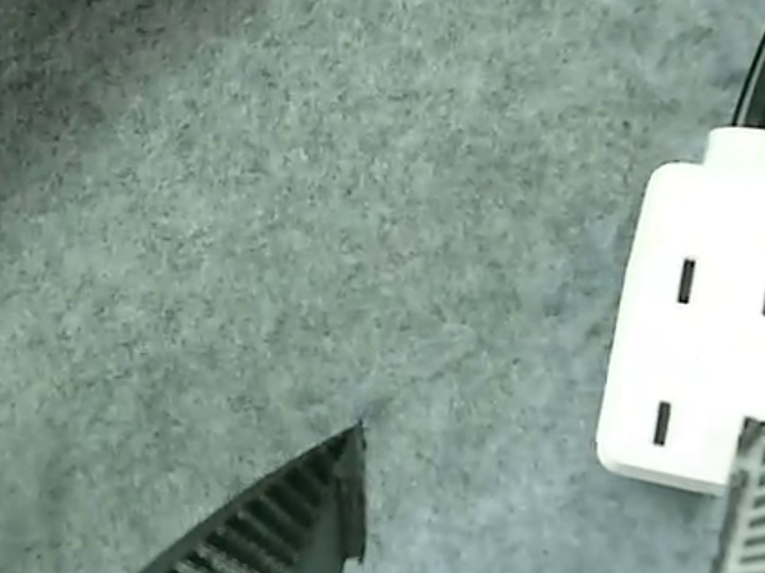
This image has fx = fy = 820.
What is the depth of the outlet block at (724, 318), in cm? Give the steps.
Physical size ≈ 5.9 cm
Opposite edges: (694, 489), (759, 129)
Size in pixels = √((759 − 694)² + (489 − 129)²) = 366 px
Depth = focal length × physical size / size in pixels = 820 × 5.9 / 366 = 13.2 cm
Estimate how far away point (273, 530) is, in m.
0.106
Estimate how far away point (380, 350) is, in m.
0.166
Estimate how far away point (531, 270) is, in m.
0.157
